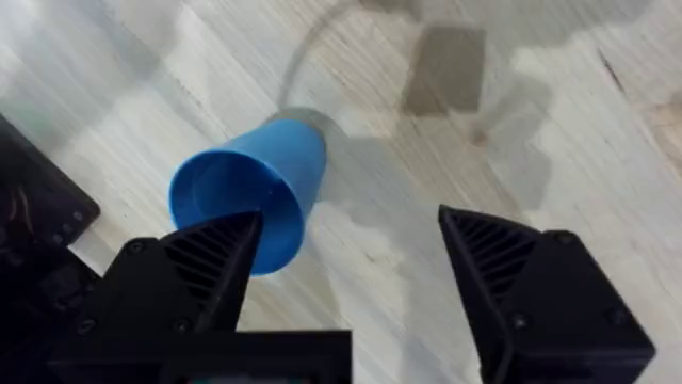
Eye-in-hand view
Q1. Distance of pixel x=241, y=209 from the lens in millimeters?
A1. about 273 mm

Q2. Distance of the cup located at x=250, y=197 from the lens in millimeters?
A2. about 286 mm

Q3. Distance of pixel x=125, y=208 from the lens in millimeters?
A3. about 351 mm

Q4. Distance of pixel x=193, y=176 from the lens in millimeters?
A4. about 217 mm

Q5. Distance of pixel x=280, y=105 from the lens in millimeters?
A5. about 287 mm

Q6. Distance of pixel x=374, y=136 from the lens in millimeters?
A6. about 284 mm

